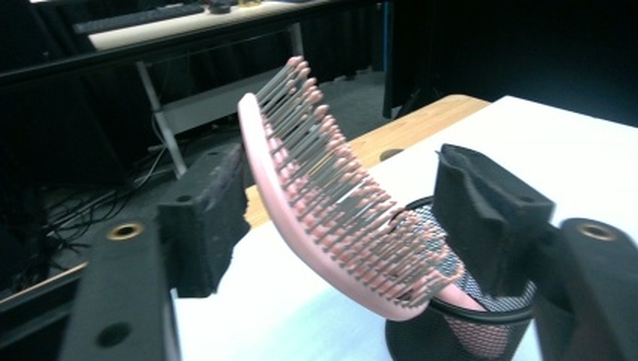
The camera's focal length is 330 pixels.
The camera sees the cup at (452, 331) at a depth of 19.4 centimeters.
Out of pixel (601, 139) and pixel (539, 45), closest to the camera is pixel (601, 139).
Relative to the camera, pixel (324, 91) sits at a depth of 230.0 centimeters.
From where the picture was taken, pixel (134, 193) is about 160.6 centimeters away.
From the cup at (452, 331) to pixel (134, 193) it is 172.1 centimeters.
